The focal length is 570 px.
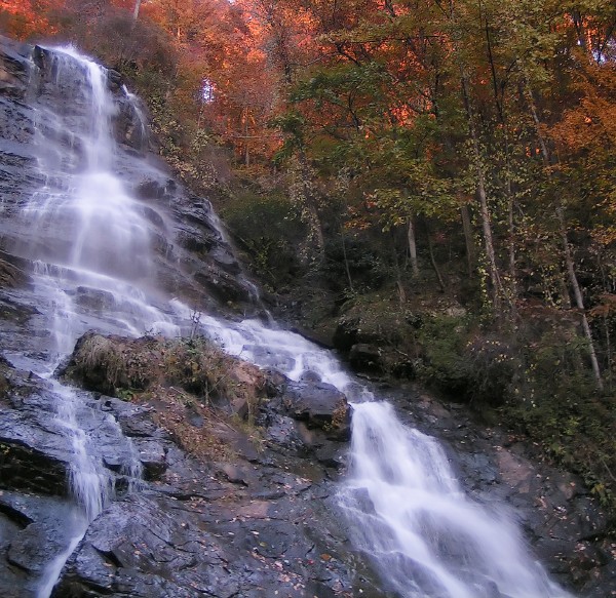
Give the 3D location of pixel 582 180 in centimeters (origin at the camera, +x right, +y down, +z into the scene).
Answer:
(532, -231, 1105)

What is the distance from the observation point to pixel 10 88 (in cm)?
1923

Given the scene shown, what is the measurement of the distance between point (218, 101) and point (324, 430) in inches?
830

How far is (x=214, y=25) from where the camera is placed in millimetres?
30016

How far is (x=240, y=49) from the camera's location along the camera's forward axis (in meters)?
28.8

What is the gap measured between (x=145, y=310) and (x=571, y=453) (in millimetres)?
8900

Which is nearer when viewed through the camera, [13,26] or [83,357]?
[83,357]

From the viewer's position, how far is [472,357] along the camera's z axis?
37.2 ft

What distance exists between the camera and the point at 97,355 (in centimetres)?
853

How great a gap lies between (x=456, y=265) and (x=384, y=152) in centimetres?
440

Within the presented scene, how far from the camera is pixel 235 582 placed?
5.64m

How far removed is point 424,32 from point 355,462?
1071 cm

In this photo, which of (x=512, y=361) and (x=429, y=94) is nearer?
(x=512, y=361)

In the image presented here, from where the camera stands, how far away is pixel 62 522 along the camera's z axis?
229 inches

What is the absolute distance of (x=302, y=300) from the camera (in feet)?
54.7

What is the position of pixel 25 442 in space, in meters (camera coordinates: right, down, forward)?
(-3.13, 1.59, 6.30)

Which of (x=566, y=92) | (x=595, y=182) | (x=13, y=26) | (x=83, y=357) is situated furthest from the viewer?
(x=13, y=26)

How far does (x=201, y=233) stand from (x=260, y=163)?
894cm

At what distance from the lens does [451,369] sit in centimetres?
1156

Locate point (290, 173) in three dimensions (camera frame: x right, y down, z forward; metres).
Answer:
(-0.57, -3.96, 18.05)

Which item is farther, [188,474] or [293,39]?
[293,39]

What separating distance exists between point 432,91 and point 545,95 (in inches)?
105

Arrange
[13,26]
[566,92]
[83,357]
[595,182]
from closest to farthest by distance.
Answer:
[83,357]
[595,182]
[566,92]
[13,26]
